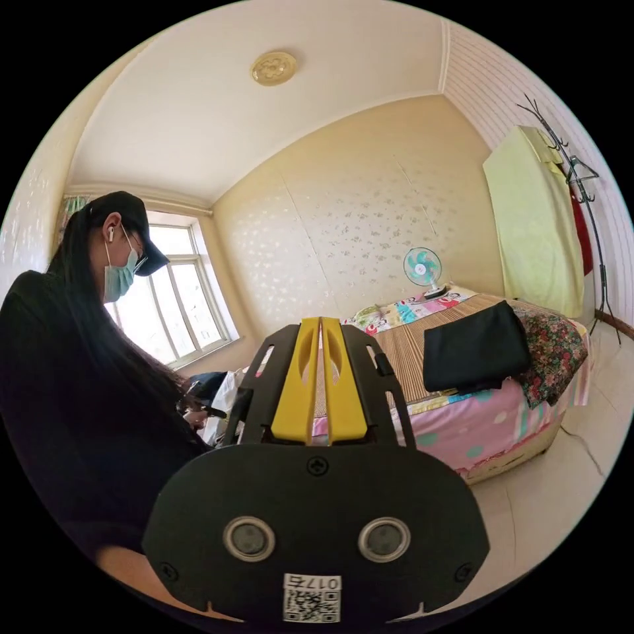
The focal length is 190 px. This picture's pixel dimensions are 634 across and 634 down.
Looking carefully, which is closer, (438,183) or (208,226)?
(438,183)

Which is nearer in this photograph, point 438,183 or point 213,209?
point 438,183

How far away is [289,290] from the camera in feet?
8.591

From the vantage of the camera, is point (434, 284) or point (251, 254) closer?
point (434, 284)

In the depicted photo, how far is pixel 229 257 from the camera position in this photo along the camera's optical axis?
284.3cm

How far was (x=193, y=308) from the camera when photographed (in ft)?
7.839

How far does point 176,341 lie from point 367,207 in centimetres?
296.6

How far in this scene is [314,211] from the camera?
7.301 feet

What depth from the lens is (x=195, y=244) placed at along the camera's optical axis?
261.1 cm

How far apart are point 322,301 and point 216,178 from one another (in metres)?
2.626

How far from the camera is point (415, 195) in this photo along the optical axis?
175.5cm

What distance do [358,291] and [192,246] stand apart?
9.190ft

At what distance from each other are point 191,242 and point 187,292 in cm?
96.8

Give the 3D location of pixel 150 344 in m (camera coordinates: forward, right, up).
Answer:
(1.685, -1.940, -0.261)

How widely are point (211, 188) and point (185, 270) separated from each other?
1455 mm

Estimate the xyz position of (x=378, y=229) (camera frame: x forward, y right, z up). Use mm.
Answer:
(2036, 787, 1140)

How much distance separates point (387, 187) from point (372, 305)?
1528 millimetres

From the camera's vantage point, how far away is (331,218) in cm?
218.5

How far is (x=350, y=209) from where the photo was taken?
2075mm

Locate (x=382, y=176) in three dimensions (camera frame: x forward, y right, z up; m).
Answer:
(1.818, 0.858, 1.845)

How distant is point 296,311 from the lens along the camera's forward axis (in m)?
2.662
